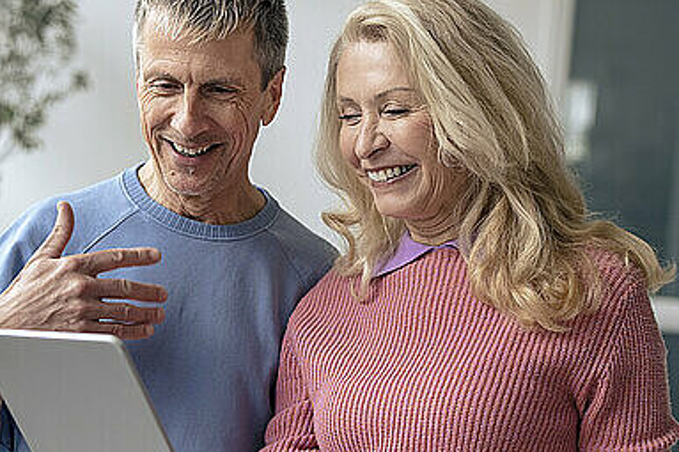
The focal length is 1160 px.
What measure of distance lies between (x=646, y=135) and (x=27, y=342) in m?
3.84

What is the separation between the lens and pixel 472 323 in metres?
1.40

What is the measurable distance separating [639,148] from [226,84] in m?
3.44

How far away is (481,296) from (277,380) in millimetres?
301

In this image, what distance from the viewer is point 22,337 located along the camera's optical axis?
3.63 feet

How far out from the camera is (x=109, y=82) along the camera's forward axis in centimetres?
434

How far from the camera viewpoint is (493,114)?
1407 millimetres

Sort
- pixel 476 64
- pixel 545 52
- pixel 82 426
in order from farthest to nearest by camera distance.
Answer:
pixel 545 52, pixel 476 64, pixel 82 426

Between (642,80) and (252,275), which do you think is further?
(642,80)

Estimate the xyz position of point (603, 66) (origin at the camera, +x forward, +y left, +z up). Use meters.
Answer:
(4.60, -1.02, 0.62)

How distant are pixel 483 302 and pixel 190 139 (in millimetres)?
410

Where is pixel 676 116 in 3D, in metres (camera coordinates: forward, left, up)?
(4.62, -1.31, 0.43)

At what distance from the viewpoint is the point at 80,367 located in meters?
1.11

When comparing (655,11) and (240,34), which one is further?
(655,11)

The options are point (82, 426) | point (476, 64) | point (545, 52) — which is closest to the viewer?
point (82, 426)

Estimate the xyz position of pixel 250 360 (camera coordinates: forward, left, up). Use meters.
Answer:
(1.51, 0.12, -0.18)

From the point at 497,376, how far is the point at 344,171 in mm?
387

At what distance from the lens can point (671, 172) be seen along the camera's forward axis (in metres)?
4.62

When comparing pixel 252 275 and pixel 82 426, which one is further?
pixel 252 275

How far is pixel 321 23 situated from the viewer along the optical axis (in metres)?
4.43

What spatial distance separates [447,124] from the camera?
4.48 ft

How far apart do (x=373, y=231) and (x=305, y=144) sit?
292cm

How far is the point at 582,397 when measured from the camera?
1351 millimetres
